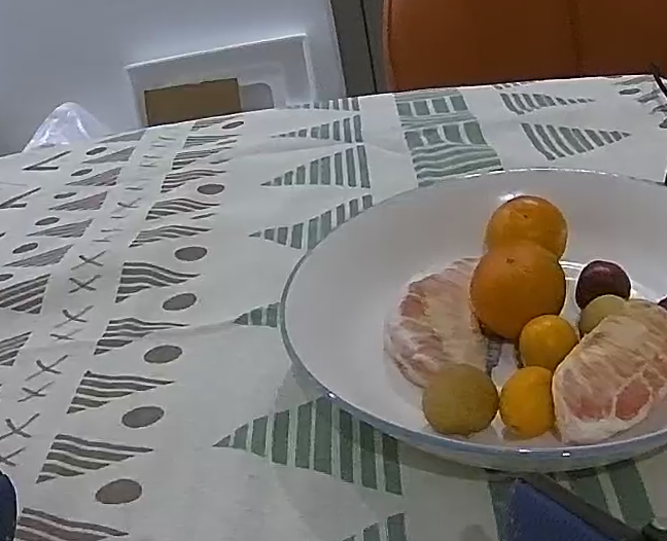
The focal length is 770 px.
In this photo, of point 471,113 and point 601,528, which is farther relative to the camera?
point 471,113

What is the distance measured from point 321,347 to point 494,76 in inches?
24.51

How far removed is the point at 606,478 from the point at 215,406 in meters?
0.164

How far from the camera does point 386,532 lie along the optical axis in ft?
0.819

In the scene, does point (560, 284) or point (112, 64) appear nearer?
point (560, 284)

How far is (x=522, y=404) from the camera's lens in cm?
26.4

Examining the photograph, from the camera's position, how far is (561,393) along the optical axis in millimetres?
259

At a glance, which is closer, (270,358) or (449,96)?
(270,358)

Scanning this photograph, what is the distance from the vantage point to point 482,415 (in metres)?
0.269

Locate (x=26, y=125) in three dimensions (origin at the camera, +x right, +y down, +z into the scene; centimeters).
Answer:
(-83.9, -40.5, 197.4)

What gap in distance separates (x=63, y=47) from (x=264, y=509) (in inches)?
73.34

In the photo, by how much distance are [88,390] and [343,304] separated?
12.8 centimetres

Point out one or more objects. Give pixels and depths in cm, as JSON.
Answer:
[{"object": "green fruit", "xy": [460, 402], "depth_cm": 26.9}]

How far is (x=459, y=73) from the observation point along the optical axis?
0.821m

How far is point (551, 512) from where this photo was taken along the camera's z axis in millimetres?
111

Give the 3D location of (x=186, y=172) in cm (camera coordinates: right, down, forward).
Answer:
(-10.9, -7.4, 56.6)

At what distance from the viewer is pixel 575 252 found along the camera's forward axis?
14.39 inches

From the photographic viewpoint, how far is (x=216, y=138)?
628mm
